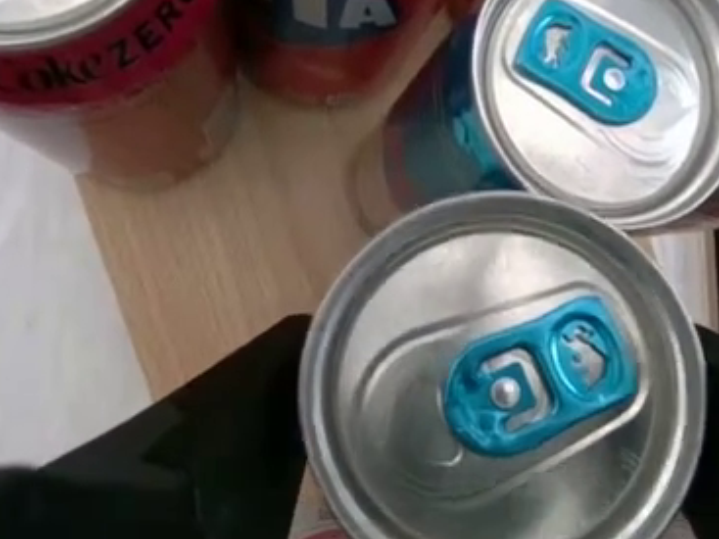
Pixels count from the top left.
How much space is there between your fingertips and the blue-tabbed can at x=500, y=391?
Roughly 2.8 centimeters.
